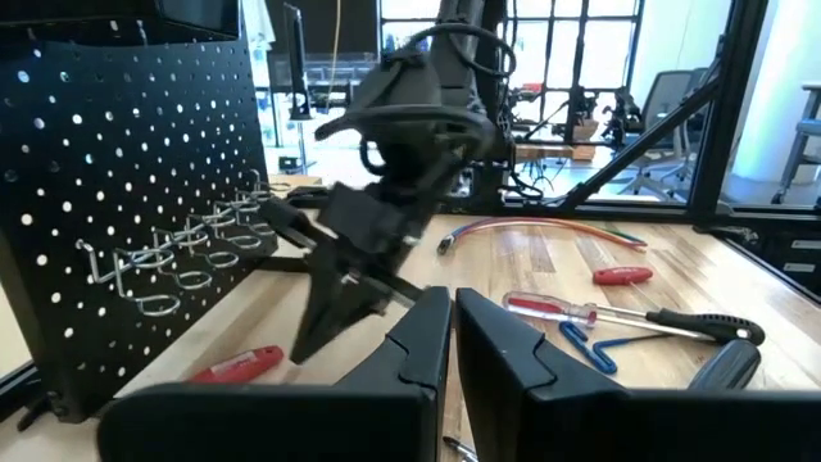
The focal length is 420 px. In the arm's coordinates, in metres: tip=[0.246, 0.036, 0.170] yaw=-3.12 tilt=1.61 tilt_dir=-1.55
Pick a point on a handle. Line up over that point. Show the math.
Handle: at (725, 327)
Going straight down, the gripper lands: below the image
Offset right in the image ≈ 0.290 m
Offset up in the image ≈ 0.255 m
Image right, in the arm's axes = (cos(yaw), sin(yaw)) = (cos(-3.12), sin(-3.12)) = (-1.000, -0.022)
Image up, in the arm's axes = (-sin(yaw), cos(yaw)) = (0.022, -1.000)
Move = offset right × image right + offset up × image up = 0.290 × (-1.000, -0.022) + 0.255 × (0.022, -1.000) = (-0.284, -0.261) m
Target = tip + move = (0.246, 0.036) + (-0.284, -0.261) = (-0.038, -0.225) m
Length of the move = √((-0.284)² + (-0.261)²) = 0.386 m
Lined up already (within 0.02 m)? 0.386 ≥ 0.02, so no
